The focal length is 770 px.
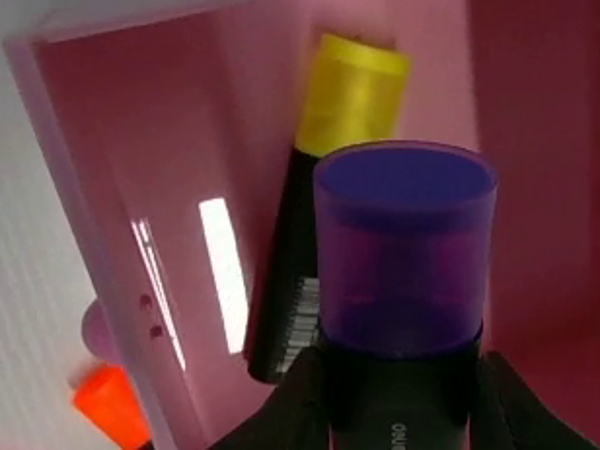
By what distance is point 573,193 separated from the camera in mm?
239

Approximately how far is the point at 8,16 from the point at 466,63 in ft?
0.508

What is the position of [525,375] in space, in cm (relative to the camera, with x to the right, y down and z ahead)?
(7.7, 5.1, 25.2)

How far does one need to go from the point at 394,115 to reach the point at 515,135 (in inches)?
1.68

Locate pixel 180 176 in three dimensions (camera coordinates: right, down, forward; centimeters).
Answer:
(-3.2, -1.3, 21.8)

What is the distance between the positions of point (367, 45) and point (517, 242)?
8.5cm

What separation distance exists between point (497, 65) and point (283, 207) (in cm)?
7.6

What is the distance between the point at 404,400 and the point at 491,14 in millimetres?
135

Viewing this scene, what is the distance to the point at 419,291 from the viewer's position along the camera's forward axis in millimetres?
116

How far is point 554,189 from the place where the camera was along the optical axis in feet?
0.782

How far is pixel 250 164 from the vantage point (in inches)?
8.71

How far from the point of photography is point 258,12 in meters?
0.209

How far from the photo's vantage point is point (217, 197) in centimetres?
22.2

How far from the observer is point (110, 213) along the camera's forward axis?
0.604ft

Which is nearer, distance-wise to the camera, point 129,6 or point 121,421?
point 129,6

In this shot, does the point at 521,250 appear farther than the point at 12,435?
No

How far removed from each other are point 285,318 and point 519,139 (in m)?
0.091

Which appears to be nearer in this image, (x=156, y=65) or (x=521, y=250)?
(x=156, y=65)

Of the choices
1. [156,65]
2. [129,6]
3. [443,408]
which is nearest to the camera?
[443,408]

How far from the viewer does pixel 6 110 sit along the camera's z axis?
0.931 ft

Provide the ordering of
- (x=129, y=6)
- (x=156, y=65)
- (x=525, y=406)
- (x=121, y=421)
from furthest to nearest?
1. (x=121, y=421)
2. (x=129, y=6)
3. (x=156, y=65)
4. (x=525, y=406)

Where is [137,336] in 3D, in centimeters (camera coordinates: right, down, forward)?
(-3.3, 2.3, 16.4)

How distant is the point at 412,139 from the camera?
0.752 ft
